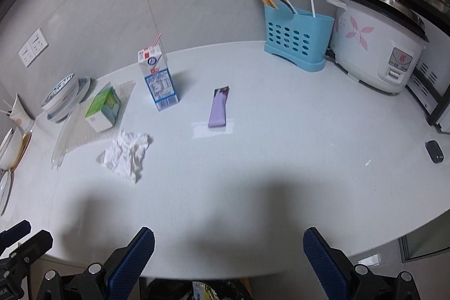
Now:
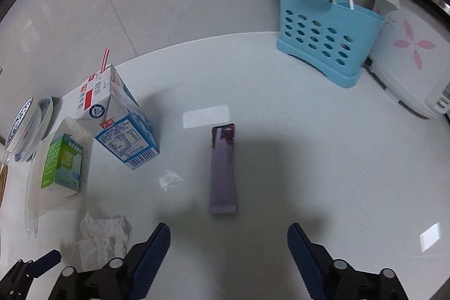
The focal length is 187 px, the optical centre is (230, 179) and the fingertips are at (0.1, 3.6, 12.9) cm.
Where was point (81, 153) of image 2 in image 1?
[119, 105]
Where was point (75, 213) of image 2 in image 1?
[106, 141]
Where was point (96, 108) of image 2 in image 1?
[152, 59]
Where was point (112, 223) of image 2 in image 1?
[138, 136]
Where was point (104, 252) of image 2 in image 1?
[127, 152]
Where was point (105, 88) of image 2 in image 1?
[158, 51]
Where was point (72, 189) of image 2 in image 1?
[110, 122]
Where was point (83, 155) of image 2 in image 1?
[120, 106]
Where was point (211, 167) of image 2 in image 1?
[211, 106]
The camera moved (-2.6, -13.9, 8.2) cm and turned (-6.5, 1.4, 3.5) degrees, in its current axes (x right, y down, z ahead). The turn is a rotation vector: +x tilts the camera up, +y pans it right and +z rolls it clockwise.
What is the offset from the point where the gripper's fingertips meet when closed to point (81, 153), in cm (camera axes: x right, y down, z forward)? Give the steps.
Match in image 1: (119, 105)
Lens distortion: too large to triangulate
Estimated depth ~ 21.5 cm
Right of the camera ~ -22.6 cm
Down from the camera ~ -3.9 cm
From the fingertips = (right, down, depth) - fingertips = (-22.6, -3.9, 21.5) - (0.1, 3.6, 12.9) = (-22.7, -7.5, 8.6) cm
Between the fingers? no
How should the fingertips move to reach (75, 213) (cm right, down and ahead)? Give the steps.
Match in image 1: (106, 141)
Lens distortion: too large to triangulate
Estimated depth ~ 19.6 cm
Right of the camera ~ -22.3 cm
Down from the camera ~ 4.9 cm
From the fingertips = (right, down, depth) - fingertips = (-22.3, 4.9, 19.6) - (0.1, 3.6, 12.9) = (-22.4, 1.3, 6.7) cm
Between the fingers? no
